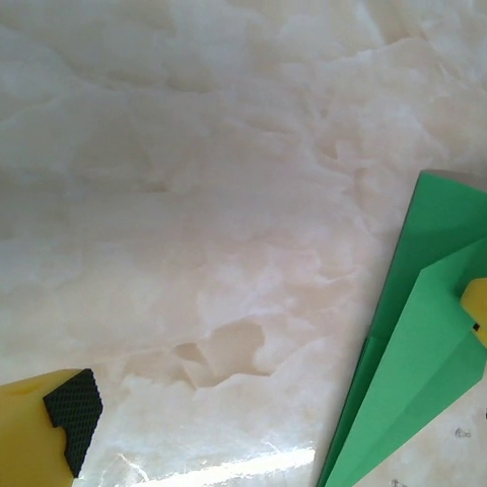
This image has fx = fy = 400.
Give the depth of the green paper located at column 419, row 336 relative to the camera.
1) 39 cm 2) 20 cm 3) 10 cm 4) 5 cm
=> 2
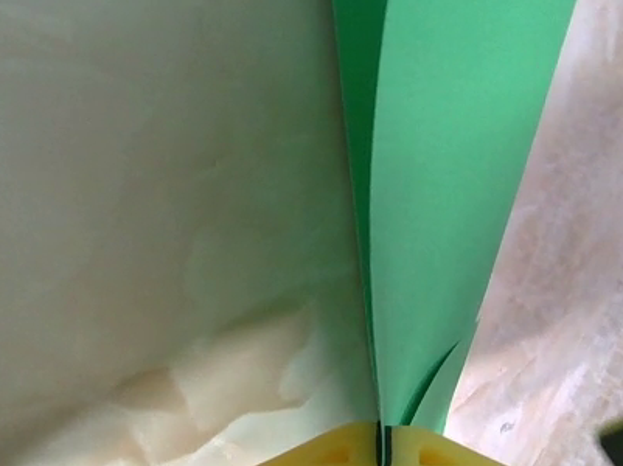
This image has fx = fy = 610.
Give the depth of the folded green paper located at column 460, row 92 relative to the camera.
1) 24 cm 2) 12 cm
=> 2
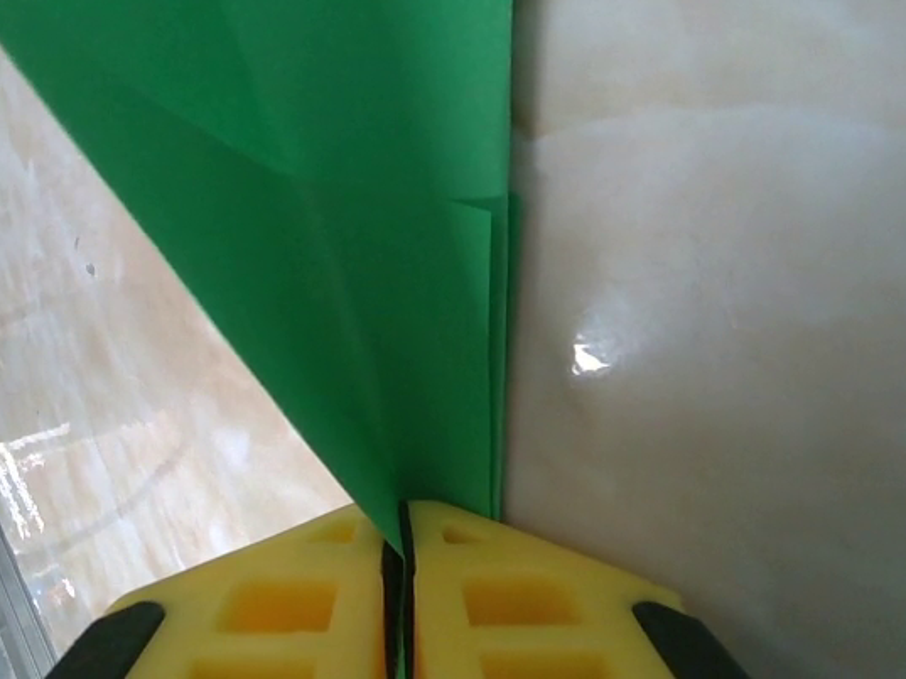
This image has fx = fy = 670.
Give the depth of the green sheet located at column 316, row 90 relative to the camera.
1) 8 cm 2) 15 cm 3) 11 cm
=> 1
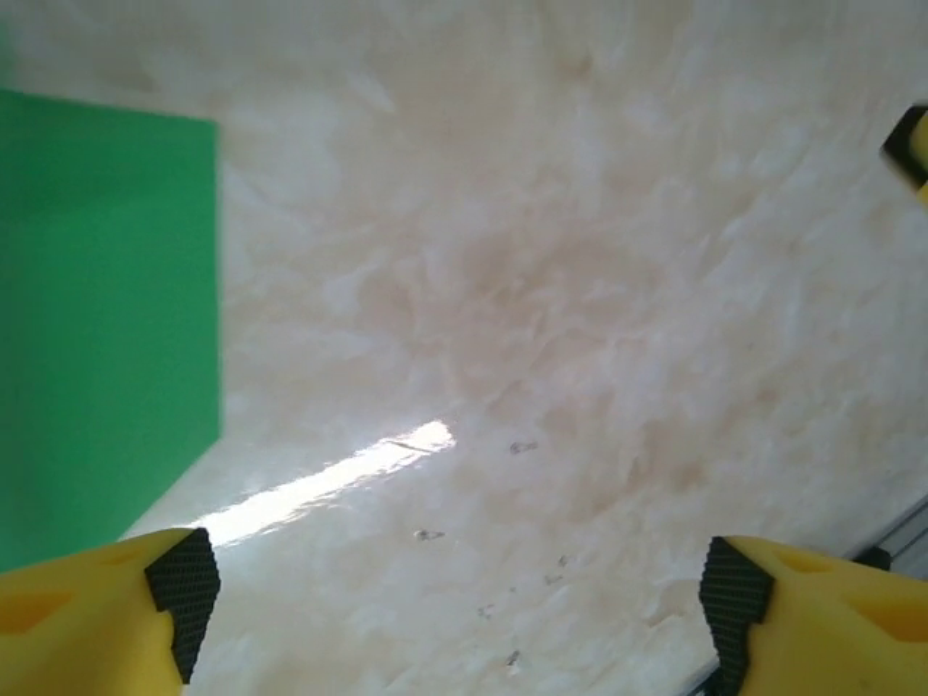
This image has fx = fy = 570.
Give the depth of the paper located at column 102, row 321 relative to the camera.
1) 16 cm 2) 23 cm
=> 1
